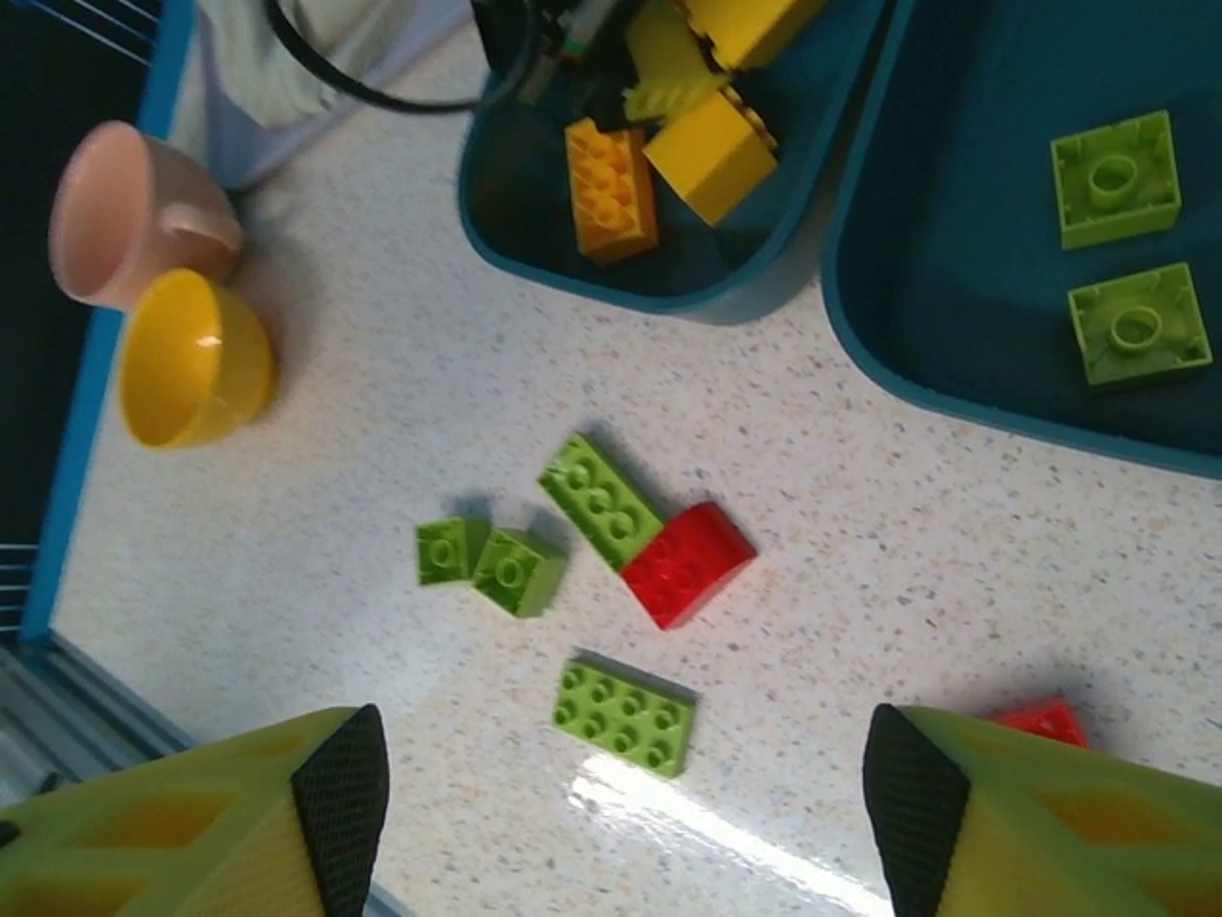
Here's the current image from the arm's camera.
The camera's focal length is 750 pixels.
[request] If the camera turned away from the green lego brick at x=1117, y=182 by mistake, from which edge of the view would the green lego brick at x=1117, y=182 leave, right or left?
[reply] right
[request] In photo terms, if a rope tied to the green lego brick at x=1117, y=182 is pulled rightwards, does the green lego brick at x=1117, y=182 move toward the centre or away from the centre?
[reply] away from the centre
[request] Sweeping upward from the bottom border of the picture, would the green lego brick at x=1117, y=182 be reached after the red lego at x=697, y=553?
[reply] yes
